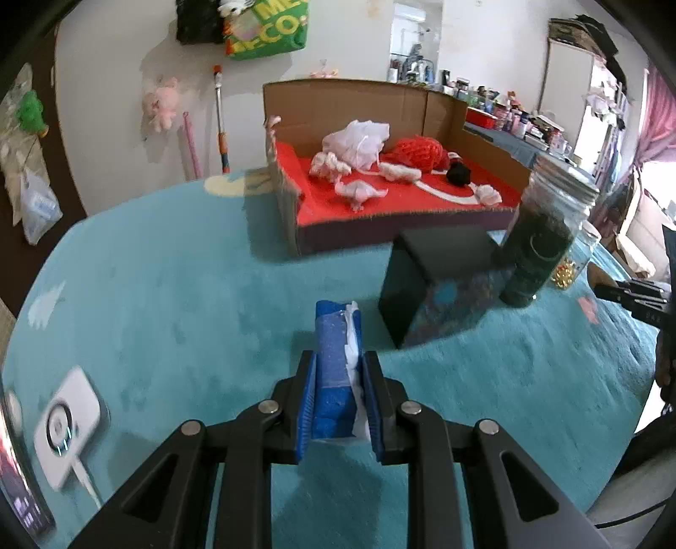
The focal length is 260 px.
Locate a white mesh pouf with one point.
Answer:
[357,142]

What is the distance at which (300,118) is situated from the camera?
0.33 meters

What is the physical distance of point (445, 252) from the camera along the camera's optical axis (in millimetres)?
128

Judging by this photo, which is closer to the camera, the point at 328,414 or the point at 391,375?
the point at 328,414

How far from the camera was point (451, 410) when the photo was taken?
133 mm

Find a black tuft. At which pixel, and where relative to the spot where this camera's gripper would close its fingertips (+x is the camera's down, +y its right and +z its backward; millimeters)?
[459,172], offset (-218, 183, -202)

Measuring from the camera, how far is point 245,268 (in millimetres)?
207

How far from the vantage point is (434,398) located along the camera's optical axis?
0.14 metres

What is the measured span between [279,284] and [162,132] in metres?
1.25

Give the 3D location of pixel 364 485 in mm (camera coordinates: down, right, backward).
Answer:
(97, 13, -105)

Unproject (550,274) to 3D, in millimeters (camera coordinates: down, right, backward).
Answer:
(-15, 174, -160)

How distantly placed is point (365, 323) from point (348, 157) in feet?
0.83

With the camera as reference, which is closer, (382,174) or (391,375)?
(391,375)

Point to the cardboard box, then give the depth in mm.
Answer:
(347,106), 336 mm

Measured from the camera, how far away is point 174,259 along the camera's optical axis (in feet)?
0.70

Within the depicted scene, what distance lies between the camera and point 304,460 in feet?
0.37

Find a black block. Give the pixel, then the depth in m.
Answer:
(431,283), 0.114 m

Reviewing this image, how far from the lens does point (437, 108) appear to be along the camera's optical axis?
365 mm

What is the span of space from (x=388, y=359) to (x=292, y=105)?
1.227 feet

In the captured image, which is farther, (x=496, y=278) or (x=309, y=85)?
(x=309, y=85)

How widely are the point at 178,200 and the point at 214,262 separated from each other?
7.00 inches

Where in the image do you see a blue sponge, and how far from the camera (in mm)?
[332, 359], 116 mm
